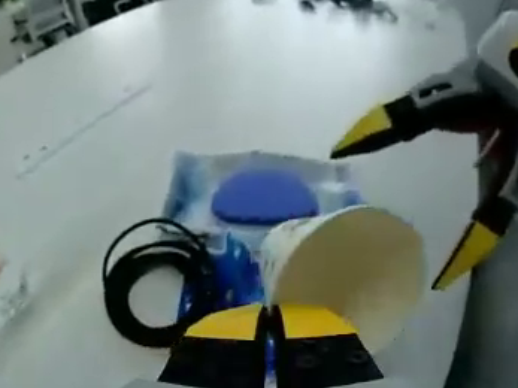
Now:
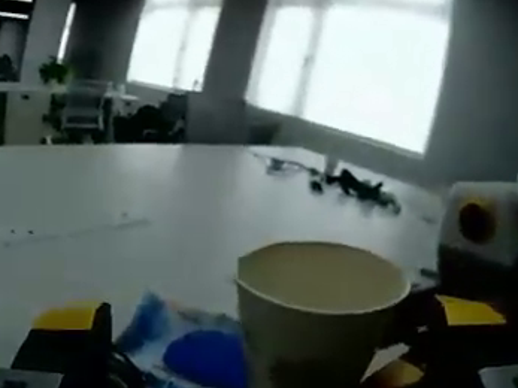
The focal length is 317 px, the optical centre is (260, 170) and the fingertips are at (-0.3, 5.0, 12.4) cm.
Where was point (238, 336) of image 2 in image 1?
[276, 167]
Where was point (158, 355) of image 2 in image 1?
[207, 211]
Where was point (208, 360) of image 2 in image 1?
[257, 197]
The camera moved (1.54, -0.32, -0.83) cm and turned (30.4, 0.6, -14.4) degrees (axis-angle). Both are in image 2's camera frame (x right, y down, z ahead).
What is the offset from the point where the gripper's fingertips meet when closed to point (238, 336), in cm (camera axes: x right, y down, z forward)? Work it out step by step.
Match in image 1: (276, 167)
Lens distortion: too large to triangulate
Depth by eye ≈ 32.2 cm
Right of the camera ≈ -2.5 cm
Down from the camera ≈ 18.7 cm
Offset = (right, down, depth) - fingertips = (-2.5, 18.7, 32.2) - (-0.3, 5.0, 12.4) = (-2.2, 13.7, 19.8) cm
Between the fingers? no
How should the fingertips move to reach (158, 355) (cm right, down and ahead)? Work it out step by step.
Match in image 1: (207, 211)
Lens distortion: too large to triangulate
Depth by eye ≈ 26.9 cm
Right of the camera ≈ -10.3 cm
Down from the camera ≈ 18.7 cm
Offset = (right, down, depth) - fingertips = (-10.3, 18.7, 26.9) - (-0.3, 5.0, 12.4) = (-10.0, 13.7, 14.5) cm
Between the fingers? no
